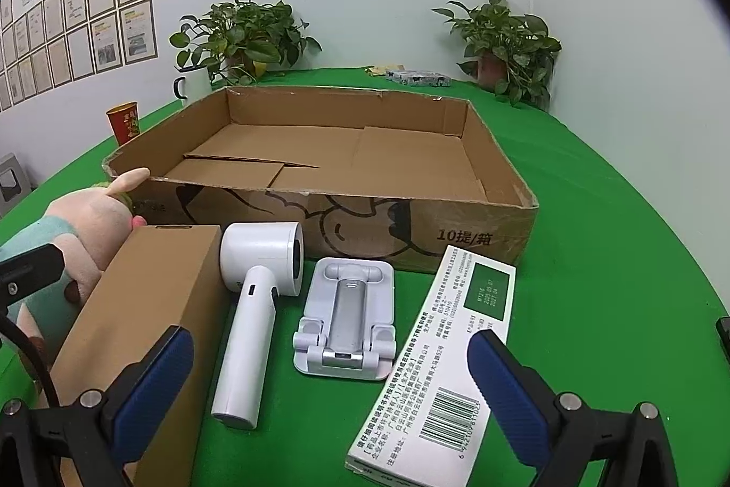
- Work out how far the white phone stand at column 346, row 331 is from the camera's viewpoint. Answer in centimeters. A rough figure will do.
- 20 centimeters.
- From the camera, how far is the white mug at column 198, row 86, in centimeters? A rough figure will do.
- 75 centimeters.
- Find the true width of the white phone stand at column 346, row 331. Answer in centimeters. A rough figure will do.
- 6 centimeters.
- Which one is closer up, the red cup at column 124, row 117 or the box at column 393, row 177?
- The box.
